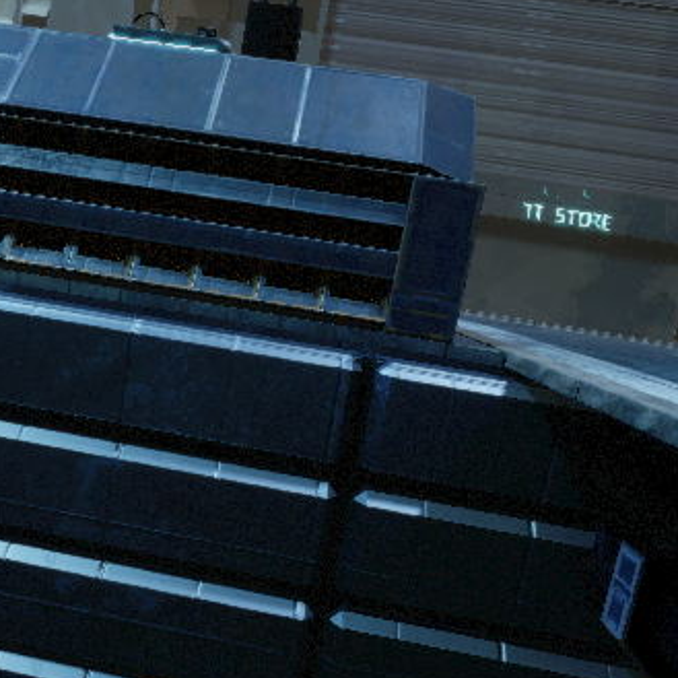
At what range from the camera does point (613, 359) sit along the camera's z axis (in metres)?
6.77

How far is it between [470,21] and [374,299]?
40.3ft

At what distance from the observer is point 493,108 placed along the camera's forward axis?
15.6 meters

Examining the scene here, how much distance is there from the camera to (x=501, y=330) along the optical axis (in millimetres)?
9013

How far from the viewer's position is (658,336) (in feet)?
54.6

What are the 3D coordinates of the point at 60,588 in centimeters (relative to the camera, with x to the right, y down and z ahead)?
(-213, 191, 468)

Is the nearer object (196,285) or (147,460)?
(147,460)

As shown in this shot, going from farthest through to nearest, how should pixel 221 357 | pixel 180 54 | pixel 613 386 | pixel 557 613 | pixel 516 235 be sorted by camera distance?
1. pixel 516 235
2. pixel 180 54
3. pixel 557 613
4. pixel 221 357
5. pixel 613 386

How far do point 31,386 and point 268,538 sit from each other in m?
2.07

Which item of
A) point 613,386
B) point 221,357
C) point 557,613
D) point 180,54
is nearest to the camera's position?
point 613,386

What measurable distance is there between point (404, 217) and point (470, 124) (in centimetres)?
120

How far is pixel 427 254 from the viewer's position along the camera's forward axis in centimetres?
506

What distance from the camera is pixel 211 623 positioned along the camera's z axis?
4.79 m

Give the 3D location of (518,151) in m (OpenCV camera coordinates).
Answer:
(3.78, -4.11, 15.71)

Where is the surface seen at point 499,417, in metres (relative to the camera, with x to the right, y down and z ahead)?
(1.05, 0.55, 4.78)

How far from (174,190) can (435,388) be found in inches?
94.4

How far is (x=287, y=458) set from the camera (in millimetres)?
4744

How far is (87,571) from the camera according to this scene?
4701 millimetres

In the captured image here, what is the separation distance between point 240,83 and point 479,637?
4604 millimetres

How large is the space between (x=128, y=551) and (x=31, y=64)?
393cm

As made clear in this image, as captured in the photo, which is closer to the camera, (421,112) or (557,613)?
(557,613)

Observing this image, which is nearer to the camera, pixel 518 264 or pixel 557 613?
pixel 557 613

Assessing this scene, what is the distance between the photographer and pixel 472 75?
50.7 ft
